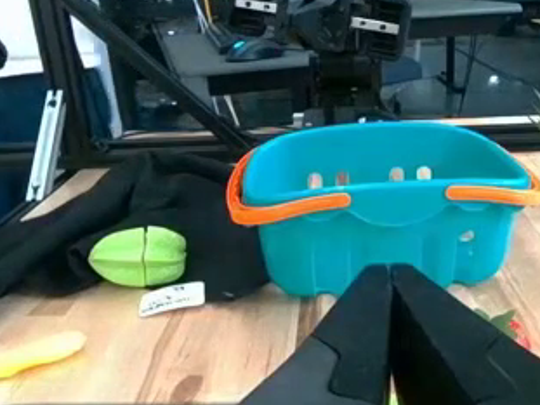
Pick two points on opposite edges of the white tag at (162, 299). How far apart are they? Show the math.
Real size ≈ 5.0 cm
Opposite edges: (139, 305), (203, 291)
Apparent size = √((203 − 139)² + (305 − 291)²) = 66 px
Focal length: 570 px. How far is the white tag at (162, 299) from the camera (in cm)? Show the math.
Depth = focal length × real size / apparent size = 570 × 5.0 / 66 = 43.2 cm
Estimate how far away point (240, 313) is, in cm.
42.4
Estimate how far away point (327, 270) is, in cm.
42.3
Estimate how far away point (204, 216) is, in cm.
54.8
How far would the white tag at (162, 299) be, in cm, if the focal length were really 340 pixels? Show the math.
Depth = focal length × real size / apparent size = 340 × 5.0 / 66 = 25.8 cm
